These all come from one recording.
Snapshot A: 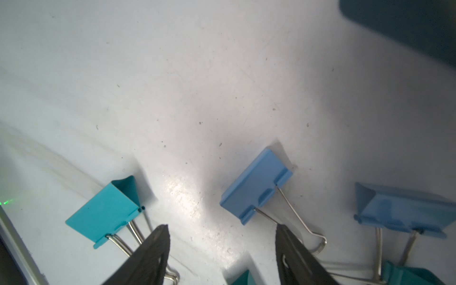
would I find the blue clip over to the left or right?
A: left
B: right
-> A: left
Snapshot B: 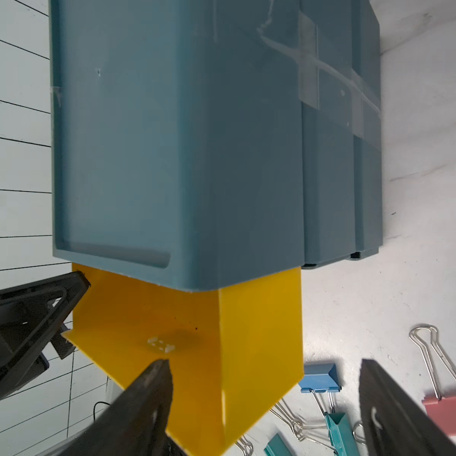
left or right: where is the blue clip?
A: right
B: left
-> A: right
